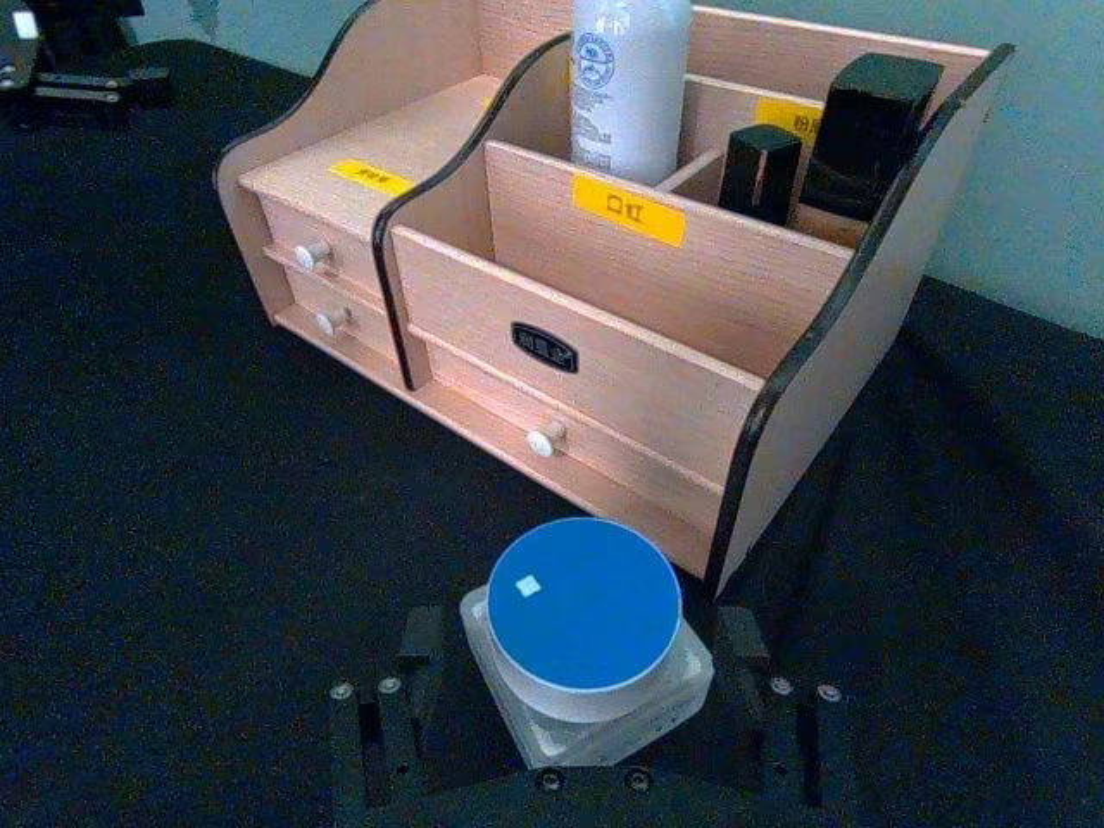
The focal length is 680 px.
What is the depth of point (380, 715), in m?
0.131
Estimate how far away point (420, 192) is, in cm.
27.4
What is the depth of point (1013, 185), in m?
0.341
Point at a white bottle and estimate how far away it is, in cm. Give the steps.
Pixel: (630, 43)
Edges: (571, 86), (681, 93)
Span in the image = √((681 − 571)² + (93 − 86)²) = 110 px
Actual span ≈ 4.2 cm
Distance = focal length × actual span ÷ span in the image = 680 × 4.2 ÷ 110 = 26.0 cm
